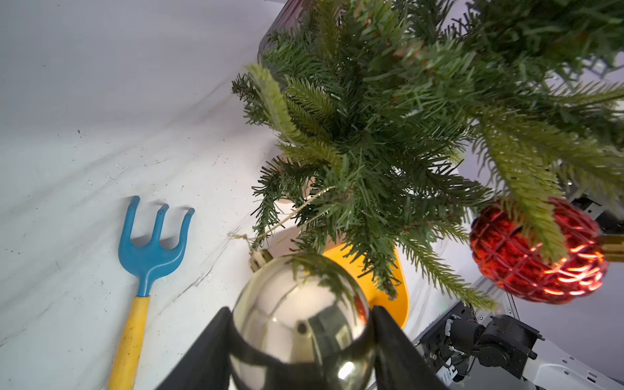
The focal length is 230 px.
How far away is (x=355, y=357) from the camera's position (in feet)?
0.24

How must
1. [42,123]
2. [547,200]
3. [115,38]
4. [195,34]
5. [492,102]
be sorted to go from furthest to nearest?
[195,34] > [115,38] > [42,123] > [492,102] > [547,200]

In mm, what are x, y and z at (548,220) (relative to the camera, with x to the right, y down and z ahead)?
(104, 10, 103)

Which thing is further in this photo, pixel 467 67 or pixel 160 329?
pixel 160 329

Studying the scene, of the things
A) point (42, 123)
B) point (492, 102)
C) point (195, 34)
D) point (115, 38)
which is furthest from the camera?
point (195, 34)

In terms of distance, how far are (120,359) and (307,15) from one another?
0.40 metres

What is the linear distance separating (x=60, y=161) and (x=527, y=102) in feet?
1.42

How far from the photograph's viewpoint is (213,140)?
0.35 metres

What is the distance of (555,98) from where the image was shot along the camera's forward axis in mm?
124

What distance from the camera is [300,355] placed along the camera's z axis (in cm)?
6.8

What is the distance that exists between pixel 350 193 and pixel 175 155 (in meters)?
0.29

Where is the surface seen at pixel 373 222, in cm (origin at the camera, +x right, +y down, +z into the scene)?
(4.3, 1.8, 16.3)

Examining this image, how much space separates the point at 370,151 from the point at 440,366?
1.847 feet

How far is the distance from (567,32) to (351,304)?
0.13 m

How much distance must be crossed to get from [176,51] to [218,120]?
0.368 ft

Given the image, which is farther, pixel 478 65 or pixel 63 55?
pixel 63 55

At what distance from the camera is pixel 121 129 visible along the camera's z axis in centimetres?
28.9

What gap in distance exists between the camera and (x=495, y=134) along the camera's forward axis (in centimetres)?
13.0

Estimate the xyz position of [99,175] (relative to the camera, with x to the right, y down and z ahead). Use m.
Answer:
(-0.265, -0.023, 0.272)

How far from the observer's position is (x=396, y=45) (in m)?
0.11

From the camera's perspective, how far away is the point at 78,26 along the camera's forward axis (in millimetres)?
280

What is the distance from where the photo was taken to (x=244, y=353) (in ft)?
0.23

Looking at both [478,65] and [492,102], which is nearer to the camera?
[478,65]
